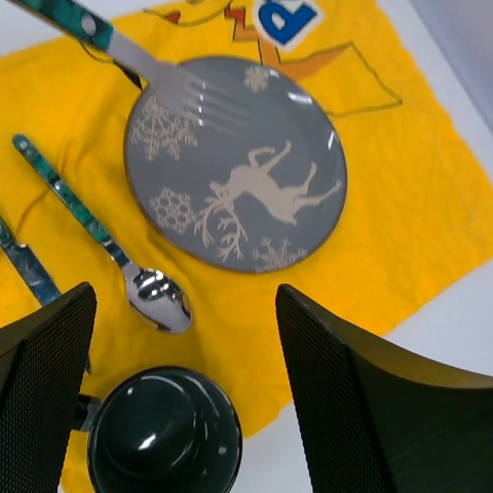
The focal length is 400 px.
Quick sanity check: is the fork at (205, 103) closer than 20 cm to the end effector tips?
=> Nope
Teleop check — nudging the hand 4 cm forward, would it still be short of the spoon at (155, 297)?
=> Yep
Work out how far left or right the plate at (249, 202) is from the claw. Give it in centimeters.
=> Roughly 5.6 cm right for the plate at (249, 202).
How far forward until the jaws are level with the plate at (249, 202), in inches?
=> I'd say 7.3 in.
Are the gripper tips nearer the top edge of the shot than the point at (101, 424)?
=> Yep.
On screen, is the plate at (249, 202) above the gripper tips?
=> Yep.
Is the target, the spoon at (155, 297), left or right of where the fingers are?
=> Easy: left.
